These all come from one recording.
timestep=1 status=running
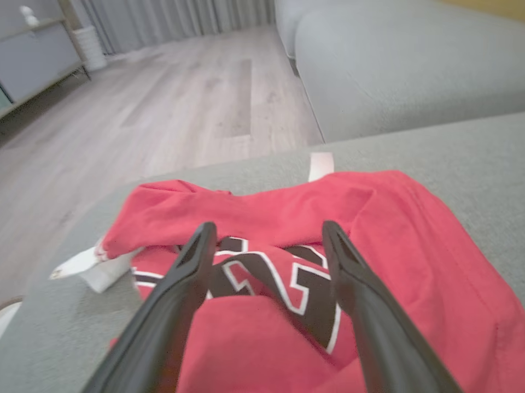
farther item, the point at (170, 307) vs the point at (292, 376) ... point at (292, 376)
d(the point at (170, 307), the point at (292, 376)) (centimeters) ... 7.6
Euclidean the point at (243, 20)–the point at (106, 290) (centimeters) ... 353.6
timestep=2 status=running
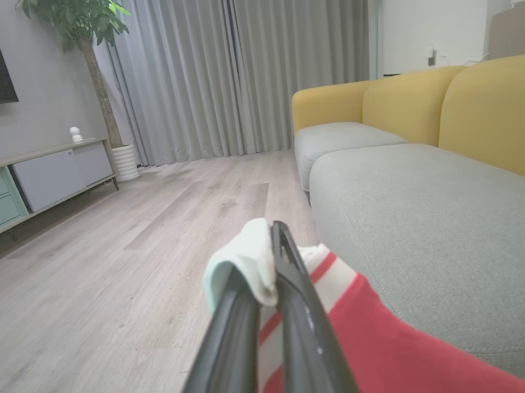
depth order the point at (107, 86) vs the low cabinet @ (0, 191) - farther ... point at (107, 86)
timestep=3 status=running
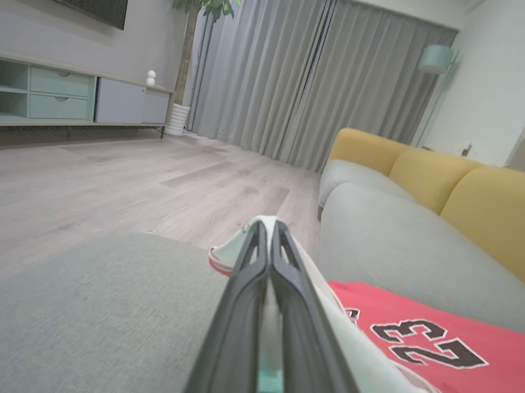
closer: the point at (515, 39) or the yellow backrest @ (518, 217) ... yellow backrest @ (518, 217)
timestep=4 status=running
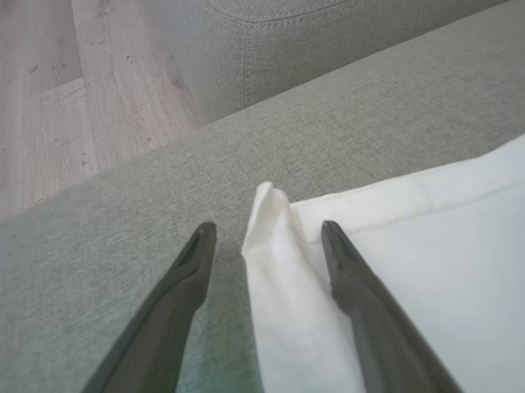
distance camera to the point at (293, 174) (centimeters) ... 12.7
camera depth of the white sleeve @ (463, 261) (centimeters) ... 9.2
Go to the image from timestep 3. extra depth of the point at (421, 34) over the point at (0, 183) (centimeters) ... 196.4
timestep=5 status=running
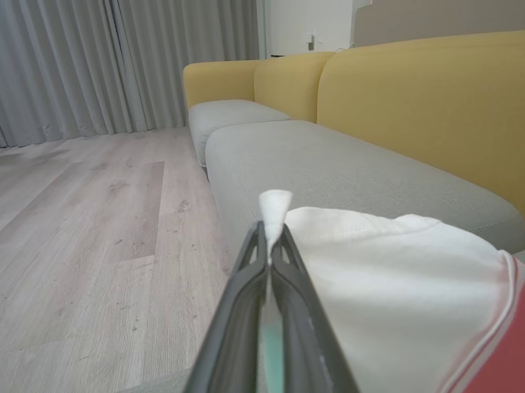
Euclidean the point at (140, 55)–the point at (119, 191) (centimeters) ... 206.3
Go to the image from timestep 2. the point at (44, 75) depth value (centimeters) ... 222.8
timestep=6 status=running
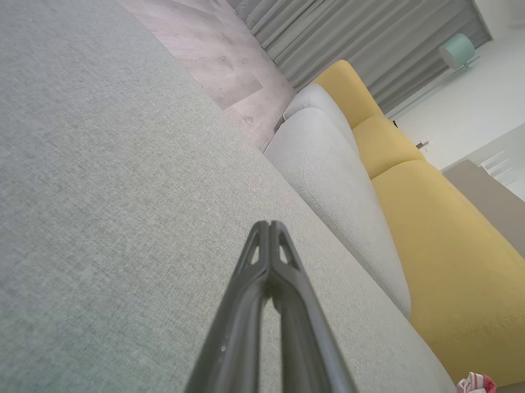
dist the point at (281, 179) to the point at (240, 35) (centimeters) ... 274.4
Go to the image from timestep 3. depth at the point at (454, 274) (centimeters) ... 60.1
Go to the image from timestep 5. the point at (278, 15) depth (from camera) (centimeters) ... 248.4
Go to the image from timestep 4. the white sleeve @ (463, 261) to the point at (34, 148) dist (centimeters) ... 87.9
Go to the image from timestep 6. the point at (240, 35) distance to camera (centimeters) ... 266.4
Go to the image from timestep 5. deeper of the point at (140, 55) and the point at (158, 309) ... point at (140, 55)
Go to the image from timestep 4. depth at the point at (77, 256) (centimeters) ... 12.0
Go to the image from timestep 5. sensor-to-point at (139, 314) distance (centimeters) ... 74.0
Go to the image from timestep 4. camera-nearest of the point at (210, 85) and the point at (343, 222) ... point at (343, 222)
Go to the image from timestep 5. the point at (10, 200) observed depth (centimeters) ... 152.4
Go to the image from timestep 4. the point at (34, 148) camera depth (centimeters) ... 66.9
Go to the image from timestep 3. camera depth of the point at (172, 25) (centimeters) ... 289.4
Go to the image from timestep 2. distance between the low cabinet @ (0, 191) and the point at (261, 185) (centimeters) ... 159.7
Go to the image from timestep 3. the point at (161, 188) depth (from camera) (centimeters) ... 156.7
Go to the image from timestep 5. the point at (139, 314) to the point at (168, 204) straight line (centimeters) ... 70.8
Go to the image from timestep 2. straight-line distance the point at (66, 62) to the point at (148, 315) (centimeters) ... 270.4
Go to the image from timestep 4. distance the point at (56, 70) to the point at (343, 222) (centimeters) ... 104.3
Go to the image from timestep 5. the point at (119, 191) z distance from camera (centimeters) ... 154.8
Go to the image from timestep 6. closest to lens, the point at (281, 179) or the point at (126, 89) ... point at (126, 89)
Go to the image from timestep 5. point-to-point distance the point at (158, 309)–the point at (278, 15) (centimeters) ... 267.5
